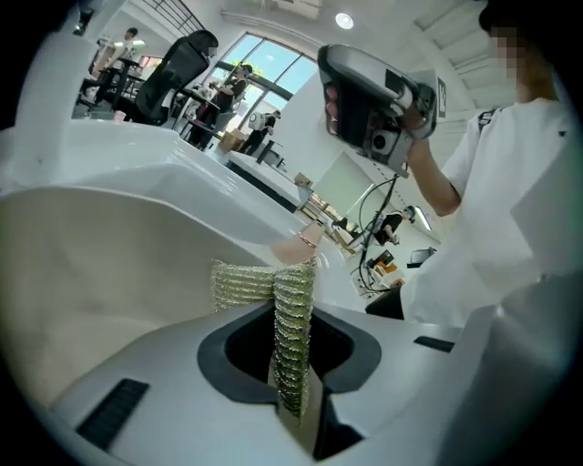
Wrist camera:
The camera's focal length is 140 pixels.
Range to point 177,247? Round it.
~9 centimetres
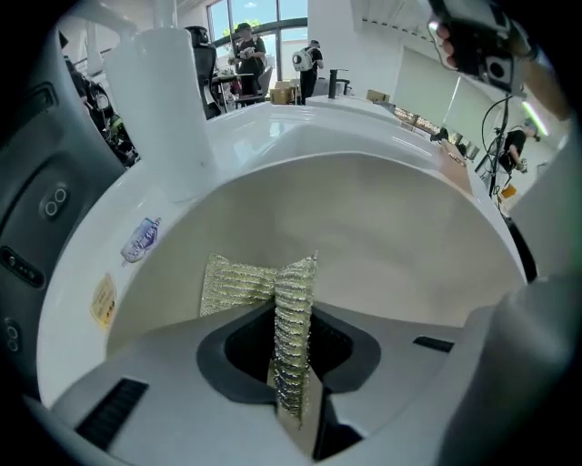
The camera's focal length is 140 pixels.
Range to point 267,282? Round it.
~10 centimetres
